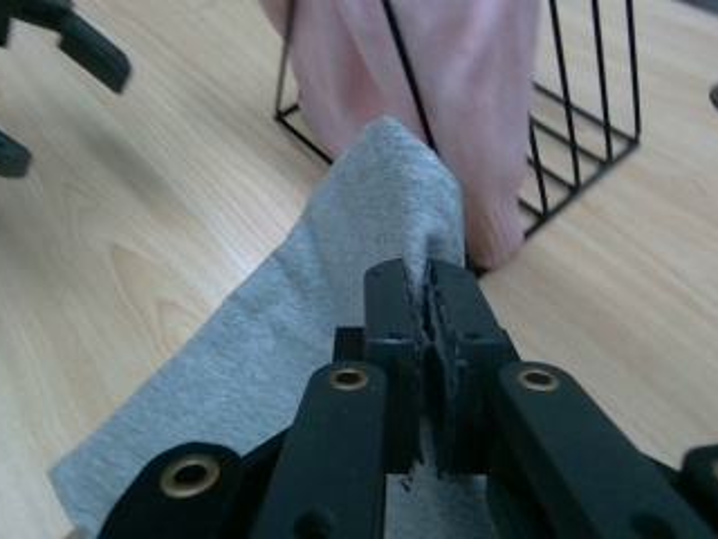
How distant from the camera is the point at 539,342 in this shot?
24.2cm

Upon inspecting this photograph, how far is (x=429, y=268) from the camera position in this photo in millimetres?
109

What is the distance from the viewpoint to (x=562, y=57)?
27.0cm

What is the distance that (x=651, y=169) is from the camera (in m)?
0.299

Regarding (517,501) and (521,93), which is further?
(521,93)

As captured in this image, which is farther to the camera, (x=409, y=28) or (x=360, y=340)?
(x=409, y=28)

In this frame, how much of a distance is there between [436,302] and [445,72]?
13.0cm

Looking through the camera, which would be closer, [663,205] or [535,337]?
[535,337]

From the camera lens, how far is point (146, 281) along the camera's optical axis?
0.283m

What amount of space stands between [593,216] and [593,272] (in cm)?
4.0

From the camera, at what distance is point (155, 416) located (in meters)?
0.232

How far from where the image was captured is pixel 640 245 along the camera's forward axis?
0.881ft

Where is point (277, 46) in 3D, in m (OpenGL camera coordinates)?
(-0.067, 0.185, -0.405)

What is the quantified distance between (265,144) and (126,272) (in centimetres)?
12.4

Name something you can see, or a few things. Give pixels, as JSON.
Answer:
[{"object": "rack", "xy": [573, 124]}, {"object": "grey beanie", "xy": [326, 304]}]

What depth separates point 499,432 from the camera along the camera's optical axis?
0.069 m

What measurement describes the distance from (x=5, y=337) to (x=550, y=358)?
0.289 meters

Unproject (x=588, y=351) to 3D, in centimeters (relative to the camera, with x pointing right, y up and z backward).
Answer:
(11.4, -4.1, -23.7)
